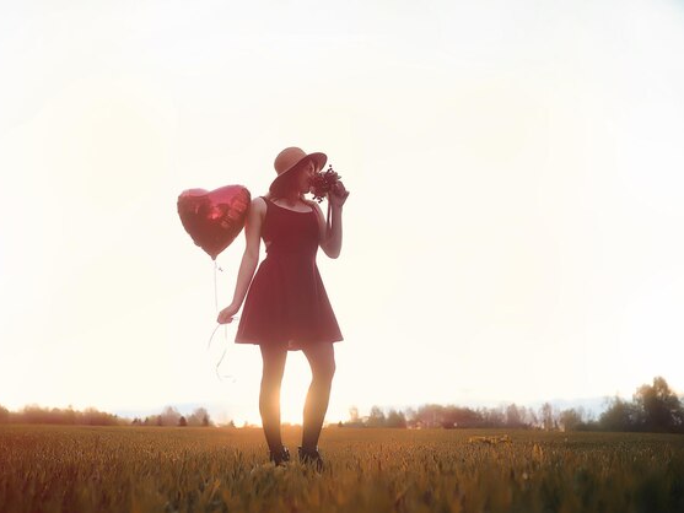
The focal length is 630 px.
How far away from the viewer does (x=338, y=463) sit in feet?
16.8

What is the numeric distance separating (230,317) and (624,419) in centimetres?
7307

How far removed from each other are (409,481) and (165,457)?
3280 millimetres

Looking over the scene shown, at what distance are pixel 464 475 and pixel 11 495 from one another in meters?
2.51

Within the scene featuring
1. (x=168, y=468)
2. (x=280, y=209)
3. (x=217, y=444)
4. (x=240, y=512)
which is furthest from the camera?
(x=217, y=444)

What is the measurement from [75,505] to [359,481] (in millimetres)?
1474

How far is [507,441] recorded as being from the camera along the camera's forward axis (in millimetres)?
10834

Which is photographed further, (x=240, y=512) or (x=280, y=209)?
(x=280, y=209)

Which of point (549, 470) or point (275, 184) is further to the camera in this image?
point (275, 184)

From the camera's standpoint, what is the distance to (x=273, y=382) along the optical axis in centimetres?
577

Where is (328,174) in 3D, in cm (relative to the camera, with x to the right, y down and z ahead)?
(-13, -76, 584)

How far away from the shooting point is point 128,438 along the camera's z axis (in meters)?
12.5

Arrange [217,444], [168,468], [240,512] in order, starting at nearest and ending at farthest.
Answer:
[240,512], [168,468], [217,444]

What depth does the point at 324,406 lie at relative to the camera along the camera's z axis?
5650 mm

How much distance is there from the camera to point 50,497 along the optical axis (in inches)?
128

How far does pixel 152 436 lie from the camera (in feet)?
48.0

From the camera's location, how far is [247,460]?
19.8ft

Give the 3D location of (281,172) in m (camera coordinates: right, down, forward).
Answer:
(-0.59, -0.82, 6.13)

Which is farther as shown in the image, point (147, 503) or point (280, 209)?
point (280, 209)

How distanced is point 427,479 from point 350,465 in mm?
1278

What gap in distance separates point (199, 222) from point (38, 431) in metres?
13.1

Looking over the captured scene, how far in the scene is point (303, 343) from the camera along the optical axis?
5.72 meters

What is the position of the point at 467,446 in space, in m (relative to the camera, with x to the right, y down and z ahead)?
(1.88, 2.85, 9.55)
